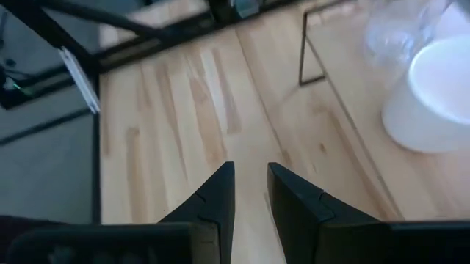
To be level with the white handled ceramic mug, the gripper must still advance 95 mm.
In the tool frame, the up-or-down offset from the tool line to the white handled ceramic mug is 6 mm up.
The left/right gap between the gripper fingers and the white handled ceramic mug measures 149 mm right.
